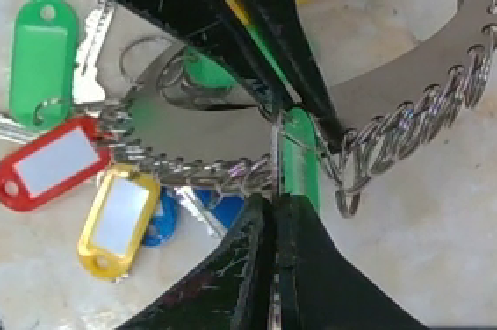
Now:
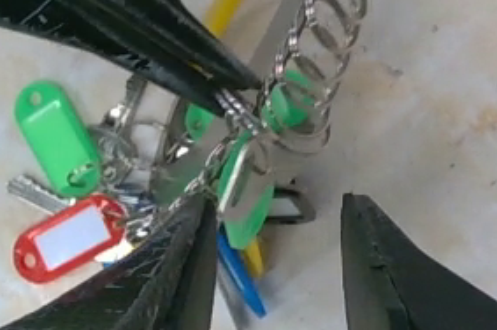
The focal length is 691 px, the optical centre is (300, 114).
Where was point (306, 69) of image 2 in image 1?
moved
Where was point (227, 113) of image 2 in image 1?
moved
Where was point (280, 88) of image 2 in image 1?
moved
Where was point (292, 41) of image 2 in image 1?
moved
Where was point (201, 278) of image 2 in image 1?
on the gripper
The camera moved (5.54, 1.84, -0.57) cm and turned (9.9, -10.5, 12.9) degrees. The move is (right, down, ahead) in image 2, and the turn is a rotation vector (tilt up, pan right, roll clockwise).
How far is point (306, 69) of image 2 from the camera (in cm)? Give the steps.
Match in image 1: it moved, so can't triangulate
Depth ≈ 16.8 cm
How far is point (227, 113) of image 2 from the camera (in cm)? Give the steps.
Match in image 1: it moved, so can't triangulate
Depth ≈ 16.5 cm
